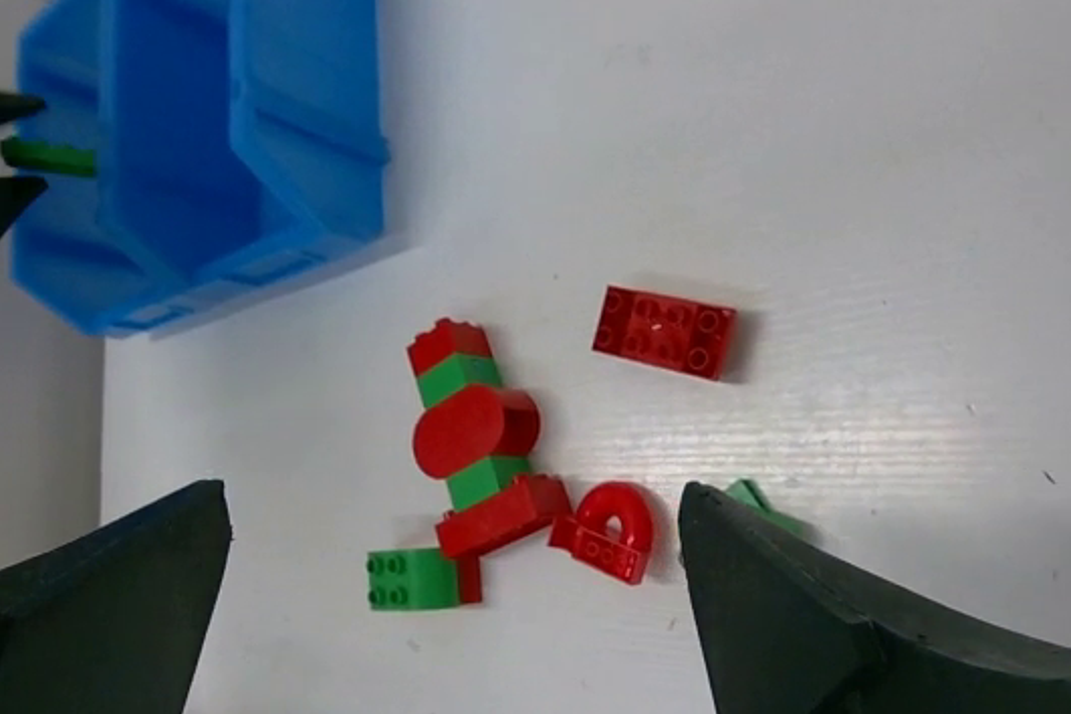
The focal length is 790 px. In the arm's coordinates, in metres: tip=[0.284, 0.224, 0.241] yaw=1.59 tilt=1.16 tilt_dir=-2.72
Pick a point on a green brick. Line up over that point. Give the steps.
Green brick: at (456, 372)
Spot straight below the gripper: (841, 506)
Offset right in the picture ≈ -0.173 m
Offset up in the picture ≈ 0.067 m
Picture right, in the arm's axes = (cos(yaw), sin(yaw)) = (cos(1.59), sin(1.59)) = (-0.019, 1.000)
Picture up, in the arm's axes = (-sin(yaw), cos(yaw)) = (-1.000, -0.019)
Move = offset right × picture right + offset up × picture up = -0.173 × (-0.019, 1.000) + 0.067 × (-1.000, -0.019) = (-0.064, -0.174) m
Target = tip + move = (0.284, 0.224) + (-0.064, -0.174) = (0.220, 0.050) m
Length of the move = √((-0.064)² + (-0.174)²) = 0.185 m
Lined up before moving (within 0.02 m)? 0.185 ≥ 0.02, so no
